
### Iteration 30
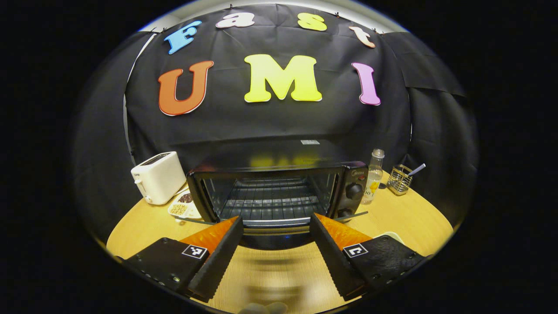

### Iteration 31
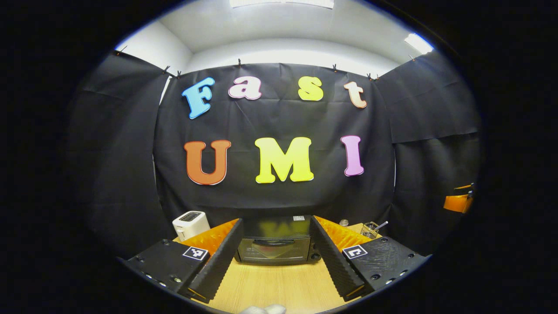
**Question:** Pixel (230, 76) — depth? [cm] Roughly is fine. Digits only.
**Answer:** 79

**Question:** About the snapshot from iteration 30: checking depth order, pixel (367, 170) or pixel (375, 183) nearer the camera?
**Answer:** pixel (367, 170)

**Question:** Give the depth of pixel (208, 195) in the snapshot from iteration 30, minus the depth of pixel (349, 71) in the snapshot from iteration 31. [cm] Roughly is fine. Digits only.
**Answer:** -62

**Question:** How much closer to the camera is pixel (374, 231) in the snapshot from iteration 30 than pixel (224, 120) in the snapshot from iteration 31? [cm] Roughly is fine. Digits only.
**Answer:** 54

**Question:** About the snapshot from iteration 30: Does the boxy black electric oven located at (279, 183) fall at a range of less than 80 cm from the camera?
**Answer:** Yep.

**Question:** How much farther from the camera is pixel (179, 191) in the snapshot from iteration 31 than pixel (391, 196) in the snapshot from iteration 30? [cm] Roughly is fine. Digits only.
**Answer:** 33

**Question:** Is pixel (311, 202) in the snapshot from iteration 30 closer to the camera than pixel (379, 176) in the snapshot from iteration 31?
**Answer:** Yep.

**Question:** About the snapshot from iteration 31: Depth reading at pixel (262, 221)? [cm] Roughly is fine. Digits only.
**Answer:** 52

